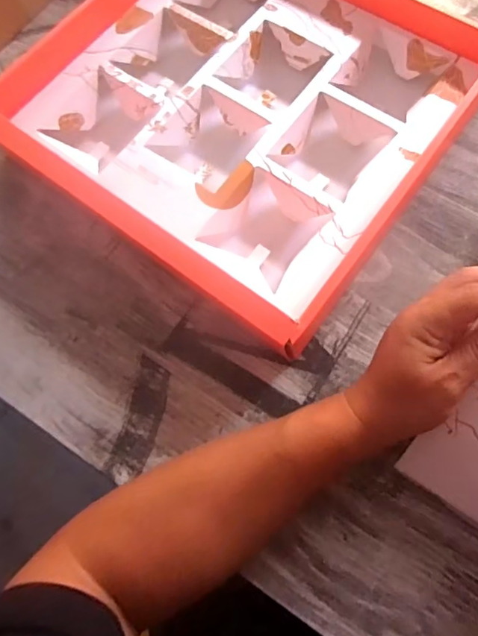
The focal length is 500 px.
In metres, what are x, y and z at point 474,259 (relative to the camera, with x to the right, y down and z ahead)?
(0.207, -0.051, 0.415)

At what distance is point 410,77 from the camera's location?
46.2 cm

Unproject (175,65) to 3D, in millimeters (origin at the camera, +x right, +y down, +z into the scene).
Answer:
(-69, -275, 535)

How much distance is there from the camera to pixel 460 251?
42.0 cm

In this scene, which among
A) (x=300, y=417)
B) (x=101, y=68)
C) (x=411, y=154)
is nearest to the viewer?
(x=300, y=417)

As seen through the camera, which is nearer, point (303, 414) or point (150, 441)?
point (303, 414)

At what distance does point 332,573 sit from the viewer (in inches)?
15.18

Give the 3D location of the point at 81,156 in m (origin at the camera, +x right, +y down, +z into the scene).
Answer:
(-0.152, -0.160, 0.506)

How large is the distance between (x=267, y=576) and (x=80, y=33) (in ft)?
1.701

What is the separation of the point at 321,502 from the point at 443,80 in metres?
0.381

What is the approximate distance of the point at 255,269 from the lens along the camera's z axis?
44.0cm

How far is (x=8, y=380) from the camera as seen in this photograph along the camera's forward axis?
474mm

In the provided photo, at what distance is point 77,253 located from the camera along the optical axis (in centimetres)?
49.4

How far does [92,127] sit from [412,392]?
0.407 meters

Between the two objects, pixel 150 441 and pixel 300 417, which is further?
pixel 150 441

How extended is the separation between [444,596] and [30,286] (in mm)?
425

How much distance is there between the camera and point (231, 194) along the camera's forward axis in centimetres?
44.3

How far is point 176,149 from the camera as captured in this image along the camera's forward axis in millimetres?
491

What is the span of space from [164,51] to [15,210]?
225 mm

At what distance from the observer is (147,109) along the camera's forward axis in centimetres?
49.3

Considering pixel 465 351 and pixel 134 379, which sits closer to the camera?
pixel 465 351

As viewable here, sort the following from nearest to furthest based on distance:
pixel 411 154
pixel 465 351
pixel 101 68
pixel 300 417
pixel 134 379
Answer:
pixel 465 351, pixel 300 417, pixel 411 154, pixel 134 379, pixel 101 68

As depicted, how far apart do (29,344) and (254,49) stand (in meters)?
0.353
